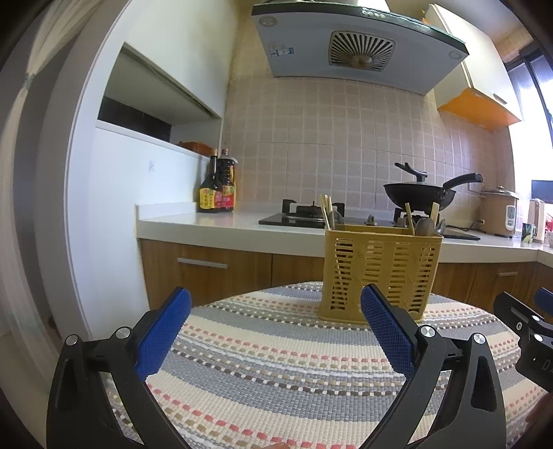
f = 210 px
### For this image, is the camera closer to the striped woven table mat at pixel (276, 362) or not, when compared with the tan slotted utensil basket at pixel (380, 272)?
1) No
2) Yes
2)

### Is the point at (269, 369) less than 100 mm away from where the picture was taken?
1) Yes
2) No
2)

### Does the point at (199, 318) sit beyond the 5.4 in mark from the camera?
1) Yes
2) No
1)

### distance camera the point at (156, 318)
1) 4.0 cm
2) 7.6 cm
2)

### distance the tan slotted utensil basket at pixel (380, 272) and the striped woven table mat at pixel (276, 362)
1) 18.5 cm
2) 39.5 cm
1)

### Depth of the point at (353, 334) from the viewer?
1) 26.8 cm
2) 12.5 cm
1)

